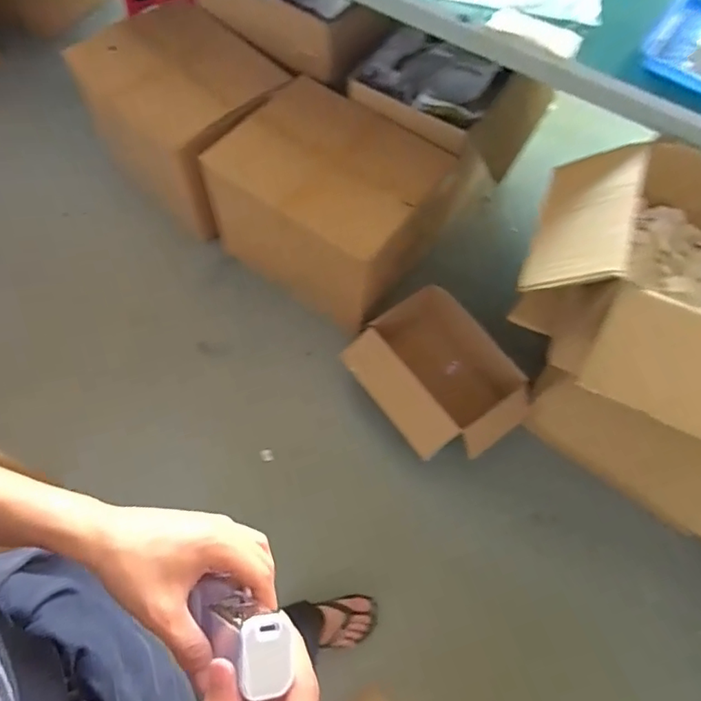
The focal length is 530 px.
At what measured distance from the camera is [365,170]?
1357 millimetres

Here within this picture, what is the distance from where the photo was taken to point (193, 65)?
1603mm

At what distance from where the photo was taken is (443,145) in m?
1.33

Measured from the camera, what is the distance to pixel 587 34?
1030 millimetres

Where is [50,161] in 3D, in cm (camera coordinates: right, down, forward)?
(-100.1, -63.1, 177.0)

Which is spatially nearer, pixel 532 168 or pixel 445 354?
pixel 445 354

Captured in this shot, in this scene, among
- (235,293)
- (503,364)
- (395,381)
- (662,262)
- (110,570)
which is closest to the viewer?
(110,570)

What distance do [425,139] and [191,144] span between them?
0.60 m

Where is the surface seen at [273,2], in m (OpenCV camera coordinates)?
(-0.207, -0.939, 1.430)

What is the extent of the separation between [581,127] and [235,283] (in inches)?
63.26

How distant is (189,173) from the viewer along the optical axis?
1.43m

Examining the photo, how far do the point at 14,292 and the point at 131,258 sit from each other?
40.2 cm

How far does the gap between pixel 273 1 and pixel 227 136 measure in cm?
40.5

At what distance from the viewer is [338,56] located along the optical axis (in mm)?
1547

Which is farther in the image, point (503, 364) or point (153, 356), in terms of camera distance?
point (153, 356)

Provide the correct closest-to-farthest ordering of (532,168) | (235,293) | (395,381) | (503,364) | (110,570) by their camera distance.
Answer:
(110,570)
(395,381)
(503,364)
(235,293)
(532,168)

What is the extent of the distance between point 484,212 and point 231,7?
3.073 ft

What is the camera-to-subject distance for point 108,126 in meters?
1.66

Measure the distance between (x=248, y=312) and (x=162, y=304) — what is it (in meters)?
0.32

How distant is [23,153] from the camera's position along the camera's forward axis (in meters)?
1.80

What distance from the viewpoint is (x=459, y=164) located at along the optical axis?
133.6 centimetres

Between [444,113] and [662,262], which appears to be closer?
[662,262]

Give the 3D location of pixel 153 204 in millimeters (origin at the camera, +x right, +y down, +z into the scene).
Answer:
(-637, -472, 1716)
